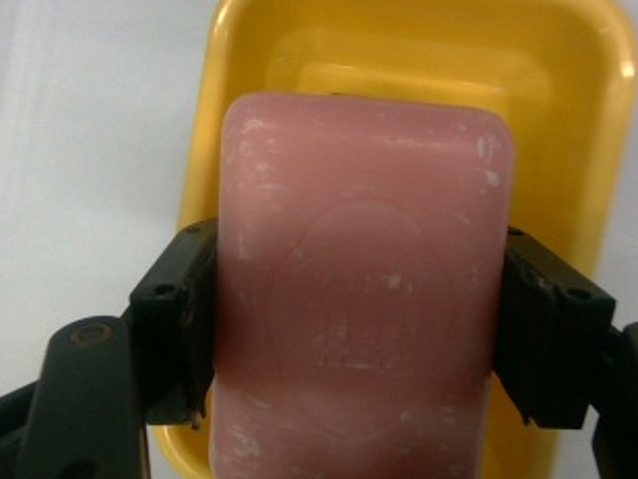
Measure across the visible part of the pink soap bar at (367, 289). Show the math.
True size ~ 4.7 cm
Opposite edges: (220, 284), (497, 294)
Apparent size = sqrt((497 - 220)**2 + (294 - 284)**2) = 277 px
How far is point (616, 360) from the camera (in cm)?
6.4
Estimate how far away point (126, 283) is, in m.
0.149
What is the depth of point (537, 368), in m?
0.069
